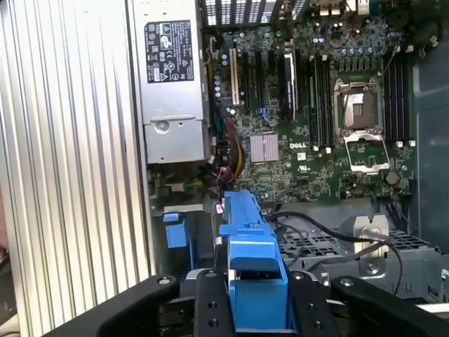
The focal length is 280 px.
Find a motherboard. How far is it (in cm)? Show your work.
Pixel: (316, 93)
Edges: (306, 18), (320, 200)
Apparent span = sqrt((320 - 306)^2 + (200 - 18)^2) = 183 px
True span ≈ 29.6 cm
Distance = focal length * true span / apparent span = 280 * 29.6 / 183 = 45.3 cm
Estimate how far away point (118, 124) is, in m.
0.486
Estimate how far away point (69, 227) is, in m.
0.497
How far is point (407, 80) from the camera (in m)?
0.448
